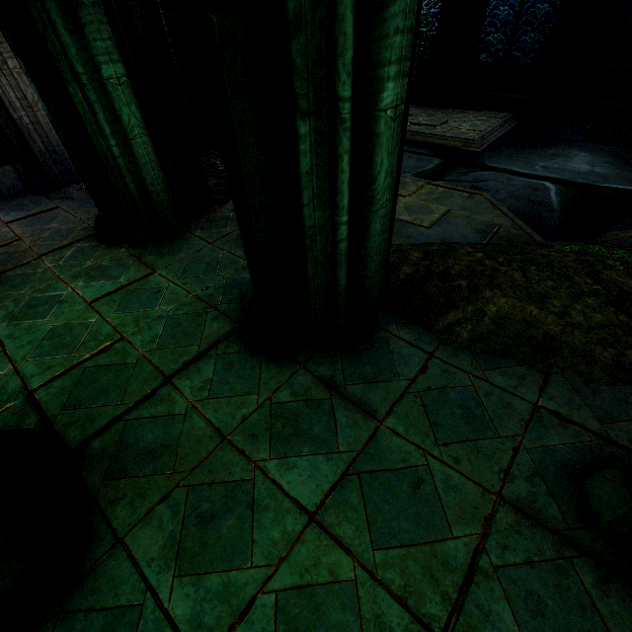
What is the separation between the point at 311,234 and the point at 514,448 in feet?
6.54

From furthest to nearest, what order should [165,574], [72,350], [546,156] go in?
[546,156]
[72,350]
[165,574]

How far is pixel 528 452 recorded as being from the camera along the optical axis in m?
2.10

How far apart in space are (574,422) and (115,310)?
4198 mm

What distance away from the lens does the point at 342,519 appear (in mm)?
1875

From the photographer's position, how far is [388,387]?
2.54 m

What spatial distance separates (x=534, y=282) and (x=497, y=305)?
59 centimetres

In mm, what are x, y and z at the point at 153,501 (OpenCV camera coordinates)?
(-1030, 1174, 2004)

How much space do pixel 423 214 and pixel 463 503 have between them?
416 cm

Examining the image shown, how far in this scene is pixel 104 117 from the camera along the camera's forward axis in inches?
133

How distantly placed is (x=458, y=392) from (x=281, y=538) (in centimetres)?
161

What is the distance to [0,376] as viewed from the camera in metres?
2.78

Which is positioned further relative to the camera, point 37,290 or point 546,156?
point 546,156

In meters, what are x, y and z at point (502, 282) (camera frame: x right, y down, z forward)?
(1.81, -0.32, 3.08)

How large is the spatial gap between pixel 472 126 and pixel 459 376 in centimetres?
877

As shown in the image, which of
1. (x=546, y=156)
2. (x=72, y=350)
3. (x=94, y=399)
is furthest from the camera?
(x=546, y=156)

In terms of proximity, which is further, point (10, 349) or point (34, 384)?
point (10, 349)

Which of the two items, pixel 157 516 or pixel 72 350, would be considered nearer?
pixel 157 516

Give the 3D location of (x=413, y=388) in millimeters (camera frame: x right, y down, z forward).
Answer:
(773, 577, 2512)

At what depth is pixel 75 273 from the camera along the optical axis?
12.7 ft

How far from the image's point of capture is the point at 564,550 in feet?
5.58

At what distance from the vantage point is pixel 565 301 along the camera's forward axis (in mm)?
2945

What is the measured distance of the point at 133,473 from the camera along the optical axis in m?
2.13
